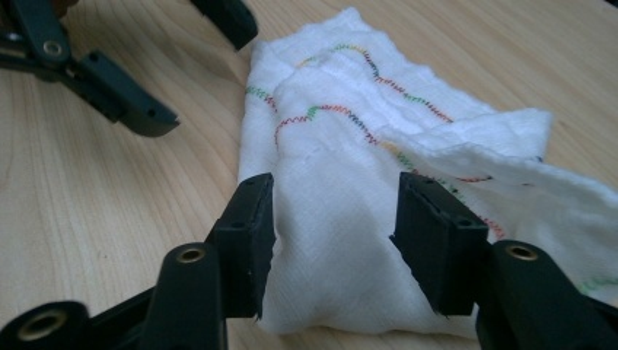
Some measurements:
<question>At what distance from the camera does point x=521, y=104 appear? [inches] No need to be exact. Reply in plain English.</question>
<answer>From the lens, point x=521, y=104 is about 8 inches away.</answer>
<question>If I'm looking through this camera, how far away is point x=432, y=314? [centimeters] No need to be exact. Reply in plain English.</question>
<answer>From the viewpoint of this photo, point x=432, y=314 is 10 centimeters away.</answer>
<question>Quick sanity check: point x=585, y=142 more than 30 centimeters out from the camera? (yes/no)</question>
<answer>No</answer>
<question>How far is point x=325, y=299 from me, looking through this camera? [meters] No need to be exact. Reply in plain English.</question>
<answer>In camera coordinates, point x=325, y=299 has a depth of 0.11 meters.</answer>
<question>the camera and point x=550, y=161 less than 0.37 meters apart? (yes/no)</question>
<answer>Yes</answer>
